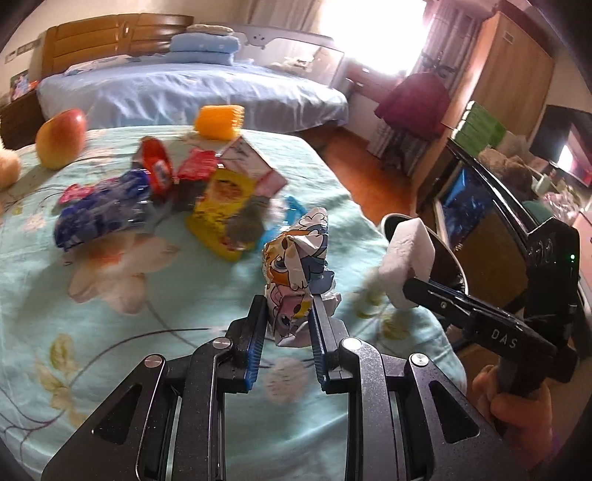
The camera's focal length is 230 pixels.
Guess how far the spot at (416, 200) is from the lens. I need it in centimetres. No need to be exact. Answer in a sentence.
The distance between the lens and the spot at (416, 200) is 140 centimetres.

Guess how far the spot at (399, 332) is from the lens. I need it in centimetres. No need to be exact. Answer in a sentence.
The distance between the lens and the spot at (399, 332) is 18 centimetres.

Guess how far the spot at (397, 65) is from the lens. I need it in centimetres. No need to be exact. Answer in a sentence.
The distance between the lens and the spot at (397, 65) is 166 centimetres.

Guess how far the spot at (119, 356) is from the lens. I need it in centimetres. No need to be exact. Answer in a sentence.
The distance between the lens and the spot at (119, 356) is 11 centimetres.

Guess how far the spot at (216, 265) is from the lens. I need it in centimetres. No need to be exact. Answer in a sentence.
The distance between the lens and the spot at (216, 265) is 18 centimetres.

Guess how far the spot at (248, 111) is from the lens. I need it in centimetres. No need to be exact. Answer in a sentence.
The distance between the lens and the spot at (248, 111) is 66 centimetres.

